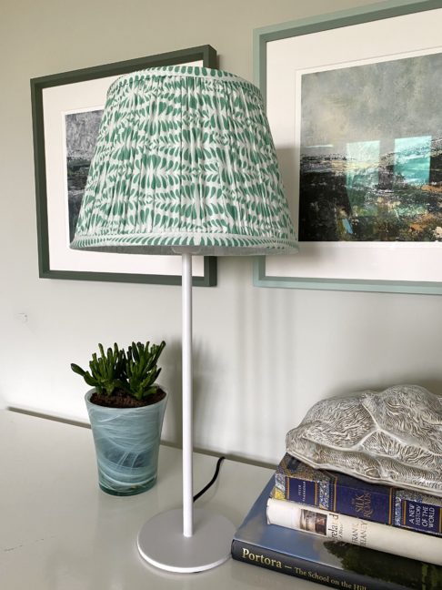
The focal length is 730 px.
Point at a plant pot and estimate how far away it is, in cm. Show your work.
Location: (126, 445)
Edge pixels: (125, 408), (127, 494)
Span in pixels = sqrt((127 - 125)**2 + (494 - 408)**2) = 86 px
True span ~ 10.4 cm
Depth = focal length * true span / span in pixels = 730 * 10.4 / 86 = 88.3 cm
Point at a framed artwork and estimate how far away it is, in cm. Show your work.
Location: (71, 167)
Edge pixels: (82, 69), (100, 279)
Span in pixels = sqrt((100 - 82)**2 + (279 - 69)**2) = 211 px
True span ~ 31.1 cm
Depth = focal length * true span / span in pixels = 730 * 31.1 / 211 = 107.6 cm
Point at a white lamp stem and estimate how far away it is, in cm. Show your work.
Location: (171, 523)
Edge pixels: (185, 572), (187, 255)
Span in pixels = sqrt((187 - 185)**2 + (572 - 255)**2) = 317 px
True span ~ 34.5 cm
Depth = focal length * true span / span in pixels = 730 * 34.5 / 317 = 79.4 cm
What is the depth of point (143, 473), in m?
0.904
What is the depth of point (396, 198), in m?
0.885
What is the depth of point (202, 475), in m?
0.953
